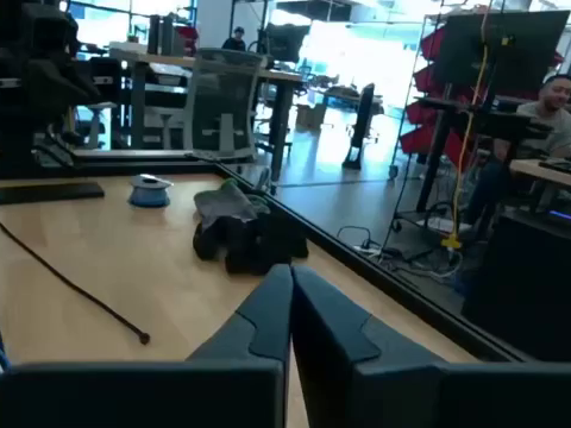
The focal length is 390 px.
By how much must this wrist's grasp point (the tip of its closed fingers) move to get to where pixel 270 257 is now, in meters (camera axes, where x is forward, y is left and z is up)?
(0.364, 0.020, -0.034)

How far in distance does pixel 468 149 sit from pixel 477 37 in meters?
0.895

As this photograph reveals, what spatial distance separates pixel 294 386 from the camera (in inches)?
12.60

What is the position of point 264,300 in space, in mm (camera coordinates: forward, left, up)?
(81, 5, -18)

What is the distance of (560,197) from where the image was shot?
257.1 centimetres

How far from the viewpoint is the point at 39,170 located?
62.0 centimetres

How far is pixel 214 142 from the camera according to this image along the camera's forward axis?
253.2cm

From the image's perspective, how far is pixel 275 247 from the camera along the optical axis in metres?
0.481

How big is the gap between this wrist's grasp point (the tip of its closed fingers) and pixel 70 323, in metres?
0.305

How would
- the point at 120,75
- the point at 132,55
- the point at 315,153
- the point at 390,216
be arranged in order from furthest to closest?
the point at 315,153 > the point at 390,216 > the point at 132,55 > the point at 120,75

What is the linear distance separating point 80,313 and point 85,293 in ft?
0.093

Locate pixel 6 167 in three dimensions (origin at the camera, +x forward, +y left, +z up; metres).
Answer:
(0.586, 0.453, 0.076)

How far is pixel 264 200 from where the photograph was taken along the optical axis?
0.654 meters

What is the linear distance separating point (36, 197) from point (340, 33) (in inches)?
163.53

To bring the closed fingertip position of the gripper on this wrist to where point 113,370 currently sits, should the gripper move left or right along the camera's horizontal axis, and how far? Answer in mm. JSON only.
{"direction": "left", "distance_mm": 17}

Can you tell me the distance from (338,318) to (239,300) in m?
0.357

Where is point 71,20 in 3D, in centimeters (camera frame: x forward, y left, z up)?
(48.6, 28.3, 25.6)

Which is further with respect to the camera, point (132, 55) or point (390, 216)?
point (390, 216)

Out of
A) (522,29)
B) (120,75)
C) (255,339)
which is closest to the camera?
(255,339)

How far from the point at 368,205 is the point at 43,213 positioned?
3.259m

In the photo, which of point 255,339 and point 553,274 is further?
point 553,274

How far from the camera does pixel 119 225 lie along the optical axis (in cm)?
52.3

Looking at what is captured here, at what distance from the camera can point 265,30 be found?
84.01 inches

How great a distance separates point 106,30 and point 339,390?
13.311 feet

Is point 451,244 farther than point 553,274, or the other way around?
point 451,244

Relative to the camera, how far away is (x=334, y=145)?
5.394m

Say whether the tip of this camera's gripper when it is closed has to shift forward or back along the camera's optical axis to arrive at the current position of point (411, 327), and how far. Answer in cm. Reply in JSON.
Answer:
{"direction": "forward", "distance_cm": 32.2}
